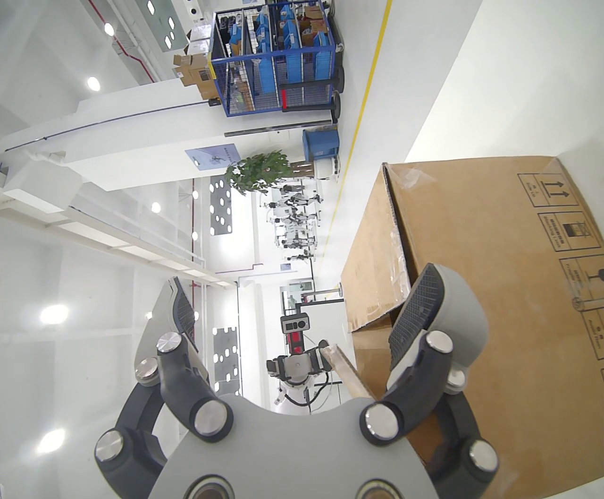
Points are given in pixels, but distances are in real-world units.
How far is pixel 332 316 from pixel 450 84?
0.88 m

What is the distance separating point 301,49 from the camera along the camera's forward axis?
8.985 ft

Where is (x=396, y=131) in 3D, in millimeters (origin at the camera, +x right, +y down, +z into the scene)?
(771, -922, 1743)

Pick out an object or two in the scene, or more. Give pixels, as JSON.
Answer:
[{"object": "end wall", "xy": [495, 284]}]

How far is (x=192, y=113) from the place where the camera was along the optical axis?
3365 millimetres

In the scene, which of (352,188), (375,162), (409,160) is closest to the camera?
(409,160)

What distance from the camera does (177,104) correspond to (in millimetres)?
3412

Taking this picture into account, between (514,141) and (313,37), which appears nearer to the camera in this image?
(514,141)

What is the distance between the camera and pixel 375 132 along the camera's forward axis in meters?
2.15

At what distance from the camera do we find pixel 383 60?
1.82 m

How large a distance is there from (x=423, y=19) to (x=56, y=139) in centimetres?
534.9

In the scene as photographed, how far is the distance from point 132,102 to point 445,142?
191.61 inches

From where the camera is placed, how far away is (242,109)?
10.509 ft

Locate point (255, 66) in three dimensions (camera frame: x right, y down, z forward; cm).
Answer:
(-53.8, -239.0, 286.6)

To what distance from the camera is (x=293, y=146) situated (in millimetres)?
3666

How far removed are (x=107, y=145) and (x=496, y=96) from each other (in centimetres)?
470.6

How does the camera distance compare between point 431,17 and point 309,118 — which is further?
point 309,118

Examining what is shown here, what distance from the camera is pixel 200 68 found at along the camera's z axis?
8.765 feet
